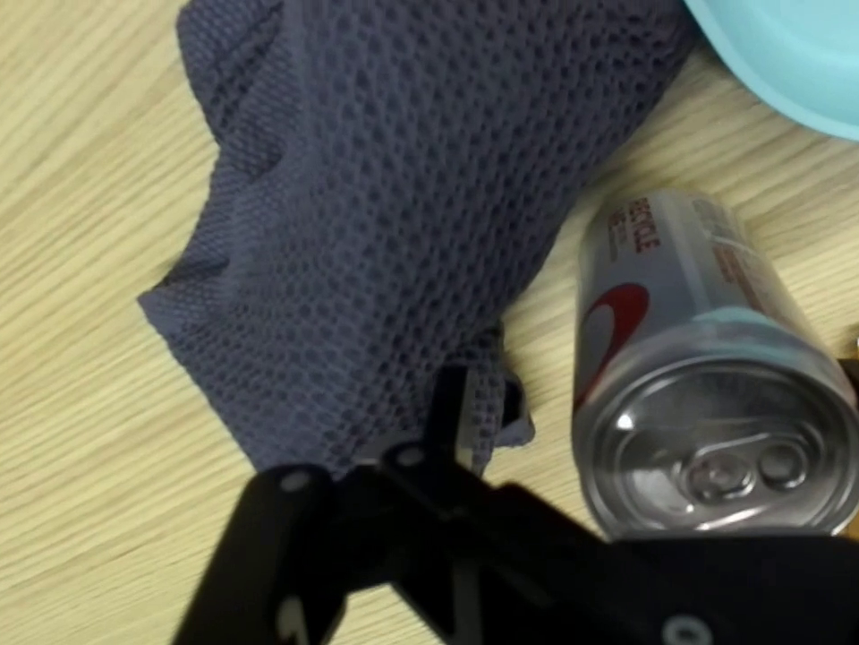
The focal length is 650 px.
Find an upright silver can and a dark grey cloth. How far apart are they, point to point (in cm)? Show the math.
Upright silver can: at (688, 278), depth ≈ 14.2 cm
Dark grey cloth: at (375, 197), depth ≈ 15.1 cm
Offset across the image ≈ 7.3 cm
Depth offset = 15.1 - 14.2 = 0.9 cm
Distance = sqrt(offset across the image^2 + depth offset^2) = sqrt(7.3^2 + 0.9^2) = 7.4 cm
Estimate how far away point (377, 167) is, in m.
0.150
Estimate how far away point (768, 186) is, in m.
0.203
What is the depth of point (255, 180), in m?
0.198
